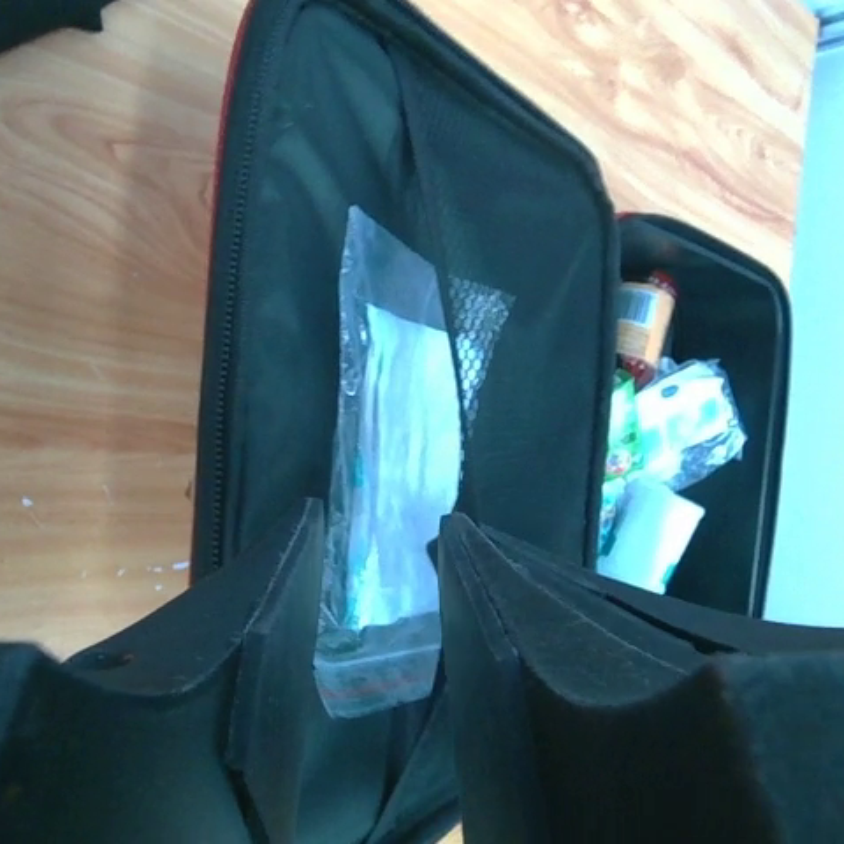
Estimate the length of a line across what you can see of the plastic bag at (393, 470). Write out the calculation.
Actual size ≈ 13.3 cm
Opposite edges: (378, 708), (408, 248)
Apparent size = √((408 − 378)² + (708 − 248)²) = 461 px
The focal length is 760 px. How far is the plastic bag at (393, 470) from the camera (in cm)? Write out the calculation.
Depth = focal length × actual size ÷ apparent size = 760 × 13.3 ÷ 461 = 21.9 cm
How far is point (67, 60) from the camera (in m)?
0.28
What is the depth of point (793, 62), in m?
0.67
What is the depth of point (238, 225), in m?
0.17
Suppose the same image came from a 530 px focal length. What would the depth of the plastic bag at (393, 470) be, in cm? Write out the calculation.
Depth = focal length × actual size ÷ apparent size = 530 × 13.3 ÷ 461 = 15.3 cm
